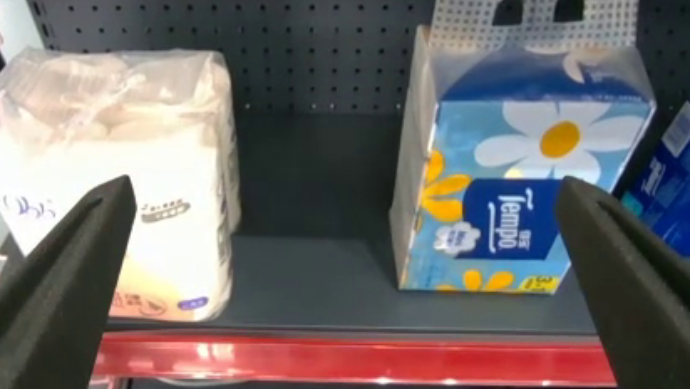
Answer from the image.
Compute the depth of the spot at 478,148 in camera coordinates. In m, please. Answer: 0.365 meters from the camera.
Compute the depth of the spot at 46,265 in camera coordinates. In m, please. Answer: 0.092 meters from the camera.
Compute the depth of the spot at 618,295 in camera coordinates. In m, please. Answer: 0.106 meters from the camera.
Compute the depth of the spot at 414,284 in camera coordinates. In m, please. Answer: 0.471 meters from the camera.
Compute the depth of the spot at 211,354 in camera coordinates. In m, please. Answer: 0.443 meters from the camera.
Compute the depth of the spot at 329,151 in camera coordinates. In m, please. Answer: 0.598 meters from the camera.
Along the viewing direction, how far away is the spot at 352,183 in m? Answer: 0.569 meters.
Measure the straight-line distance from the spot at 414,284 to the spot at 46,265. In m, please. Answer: Somewhere around 0.400 meters.
